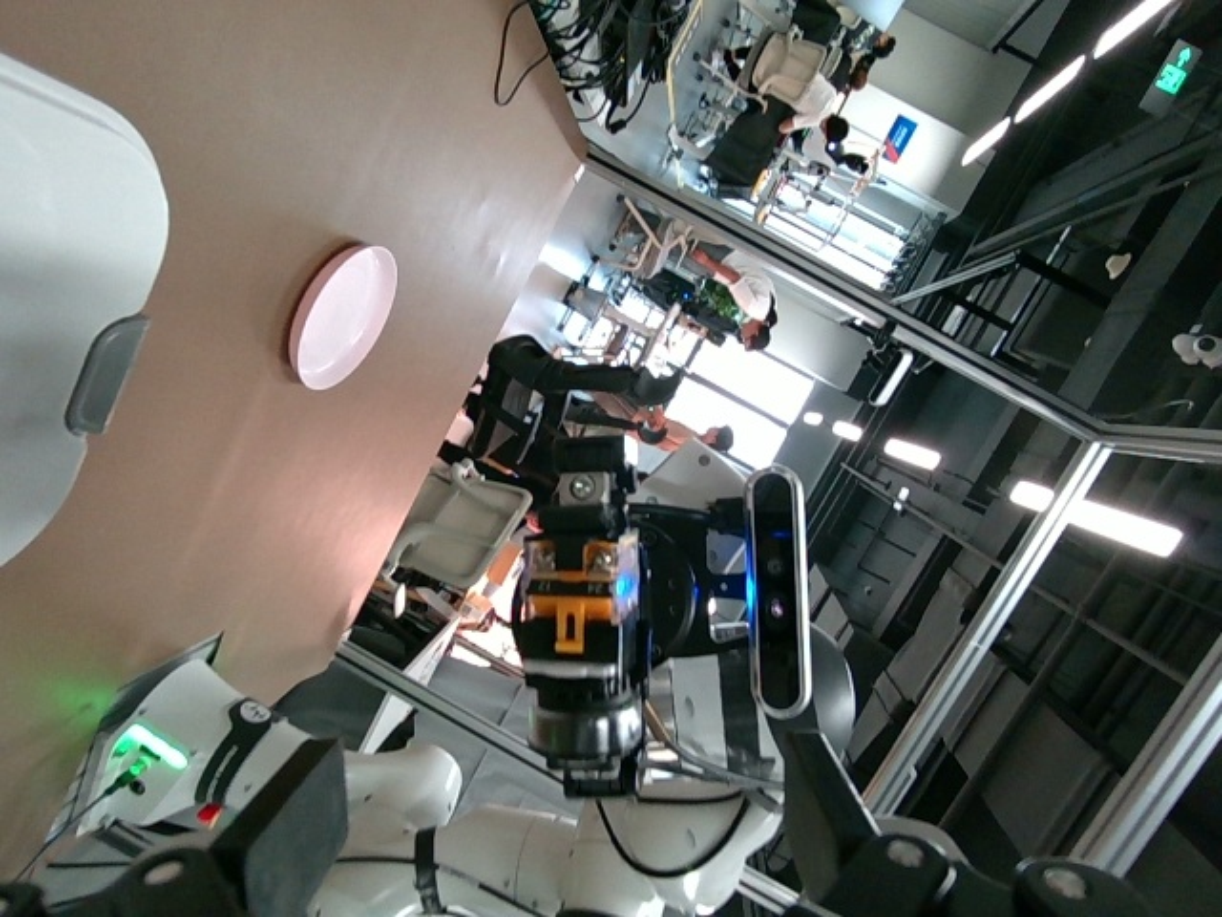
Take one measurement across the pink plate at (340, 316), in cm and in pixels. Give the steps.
Actual span ~ 17.8 cm
Edges: (306, 385), (375, 247)
Apparent span = sqrt((375 - 306)**2 + (385 - 247)**2) = 154 px
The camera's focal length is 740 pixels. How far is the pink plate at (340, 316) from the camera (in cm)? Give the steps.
Distance = focal length * actual span / apparent span = 740 * 17.8 / 154 = 85.5 cm
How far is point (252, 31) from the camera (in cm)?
54.5
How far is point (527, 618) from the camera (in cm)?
28.8
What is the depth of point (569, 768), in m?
0.30
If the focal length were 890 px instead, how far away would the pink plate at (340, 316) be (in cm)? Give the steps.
Distance = focal length * actual span / apparent span = 890 * 17.8 / 154 = 102.9 cm
